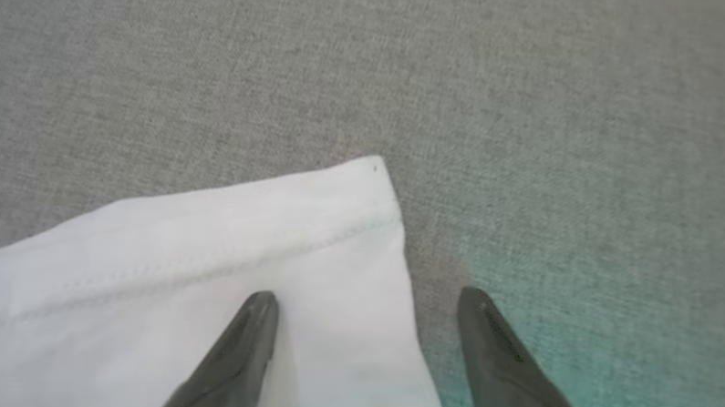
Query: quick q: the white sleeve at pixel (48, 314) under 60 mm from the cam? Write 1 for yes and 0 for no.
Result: 0
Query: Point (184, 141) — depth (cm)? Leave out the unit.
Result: 11.8
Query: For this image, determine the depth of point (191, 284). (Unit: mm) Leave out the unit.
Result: 102
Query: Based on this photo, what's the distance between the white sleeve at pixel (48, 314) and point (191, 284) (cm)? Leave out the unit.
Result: 3.4
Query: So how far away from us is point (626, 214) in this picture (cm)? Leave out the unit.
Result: 10.7
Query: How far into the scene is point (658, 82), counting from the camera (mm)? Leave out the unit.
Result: 122
